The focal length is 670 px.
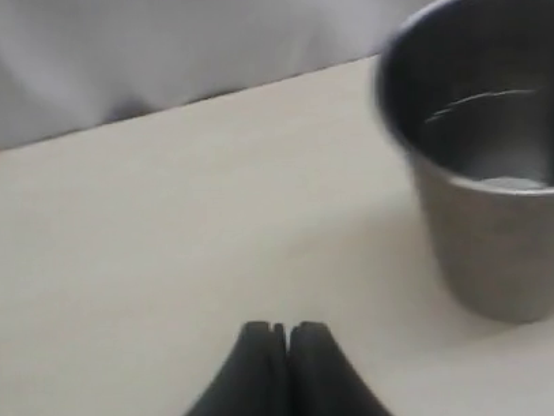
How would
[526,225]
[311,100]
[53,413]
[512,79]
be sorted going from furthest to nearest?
[311,100] → [53,413] → [512,79] → [526,225]

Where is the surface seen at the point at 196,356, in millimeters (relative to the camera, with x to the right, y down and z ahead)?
(-39, 71, 322)

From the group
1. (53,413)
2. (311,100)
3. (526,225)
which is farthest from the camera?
(311,100)

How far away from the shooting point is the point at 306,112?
0.396m

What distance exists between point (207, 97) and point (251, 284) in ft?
0.421

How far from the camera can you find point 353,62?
0.407 metres

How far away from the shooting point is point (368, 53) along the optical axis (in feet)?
1.291

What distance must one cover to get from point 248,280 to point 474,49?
0.157 meters

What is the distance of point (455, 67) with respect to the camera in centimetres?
25.8

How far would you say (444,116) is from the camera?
0.892 feet

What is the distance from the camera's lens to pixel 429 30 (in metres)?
0.242

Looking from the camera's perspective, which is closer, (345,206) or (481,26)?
(481,26)

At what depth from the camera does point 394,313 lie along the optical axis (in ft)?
1.015

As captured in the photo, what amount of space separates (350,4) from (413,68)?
0.130 metres

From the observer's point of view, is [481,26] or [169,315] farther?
[169,315]

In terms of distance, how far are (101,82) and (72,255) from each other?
0.322 ft

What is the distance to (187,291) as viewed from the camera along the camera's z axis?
0.345 metres

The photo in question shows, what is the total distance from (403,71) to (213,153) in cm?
17.6

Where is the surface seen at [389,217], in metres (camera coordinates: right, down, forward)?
(0.058, 0.005, 0.340)

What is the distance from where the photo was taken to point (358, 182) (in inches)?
14.11

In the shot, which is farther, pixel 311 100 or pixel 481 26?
pixel 311 100

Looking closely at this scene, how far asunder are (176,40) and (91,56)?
4.6cm

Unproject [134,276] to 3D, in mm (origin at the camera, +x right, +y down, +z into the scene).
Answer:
(-76, 36, 359)
